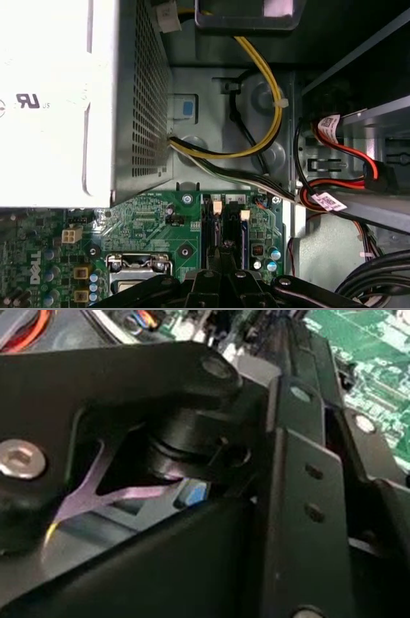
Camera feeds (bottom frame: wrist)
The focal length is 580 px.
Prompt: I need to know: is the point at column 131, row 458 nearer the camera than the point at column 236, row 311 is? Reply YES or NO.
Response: YES.

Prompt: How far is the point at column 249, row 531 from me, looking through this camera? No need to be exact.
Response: 86 mm.

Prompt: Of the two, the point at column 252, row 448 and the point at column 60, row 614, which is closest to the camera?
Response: The point at column 60, row 614.

